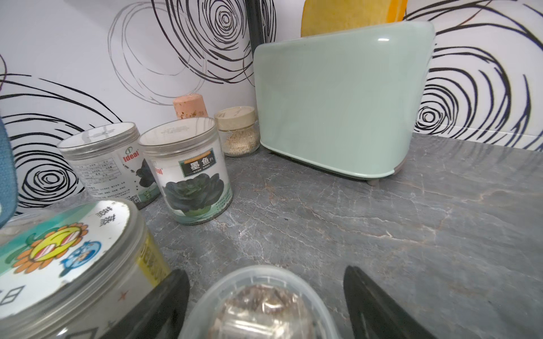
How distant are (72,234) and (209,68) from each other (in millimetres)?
486

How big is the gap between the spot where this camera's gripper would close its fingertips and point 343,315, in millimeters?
82

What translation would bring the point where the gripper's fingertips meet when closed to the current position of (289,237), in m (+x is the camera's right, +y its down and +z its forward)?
(0.024, 0.016, 0.101)

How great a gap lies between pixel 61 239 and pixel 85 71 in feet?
1.261

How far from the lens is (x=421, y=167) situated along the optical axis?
0.265 m

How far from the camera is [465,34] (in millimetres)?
302

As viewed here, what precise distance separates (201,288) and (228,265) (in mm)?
28

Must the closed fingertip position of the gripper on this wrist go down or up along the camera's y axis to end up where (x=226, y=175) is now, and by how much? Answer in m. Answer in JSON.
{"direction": "up", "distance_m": 0.042}

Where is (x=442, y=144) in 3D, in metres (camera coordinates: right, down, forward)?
(0.288, -0.038, 0.309)

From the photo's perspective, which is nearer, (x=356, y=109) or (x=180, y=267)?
(x=180, y=267)

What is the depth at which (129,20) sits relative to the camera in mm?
372

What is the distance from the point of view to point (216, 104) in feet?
1.776

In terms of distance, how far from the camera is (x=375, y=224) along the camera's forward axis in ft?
0.646

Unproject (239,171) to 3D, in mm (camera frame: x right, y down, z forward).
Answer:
(-44, 4, 322)

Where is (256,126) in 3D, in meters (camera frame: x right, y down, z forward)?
(-0.018, -0.074, 0.353)

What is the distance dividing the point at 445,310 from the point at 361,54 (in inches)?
8.10

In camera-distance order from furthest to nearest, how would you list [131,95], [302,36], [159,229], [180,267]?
[131,95]
[302,36]
[159,229]
[180,267]

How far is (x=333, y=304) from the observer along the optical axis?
14.2cm

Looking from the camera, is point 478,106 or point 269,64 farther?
point 478,106

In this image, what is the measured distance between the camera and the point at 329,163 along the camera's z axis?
25.5 cm

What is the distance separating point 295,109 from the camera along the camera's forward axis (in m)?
0.261

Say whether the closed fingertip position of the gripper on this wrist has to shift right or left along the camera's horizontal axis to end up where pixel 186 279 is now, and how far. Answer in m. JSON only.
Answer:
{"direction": "left", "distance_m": 0.040}

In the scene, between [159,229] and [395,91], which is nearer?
[395,91]

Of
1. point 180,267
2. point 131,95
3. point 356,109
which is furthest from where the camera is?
point 131,95

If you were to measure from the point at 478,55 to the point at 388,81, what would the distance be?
262 mm

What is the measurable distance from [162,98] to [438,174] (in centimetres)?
53.5

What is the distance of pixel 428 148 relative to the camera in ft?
0.996
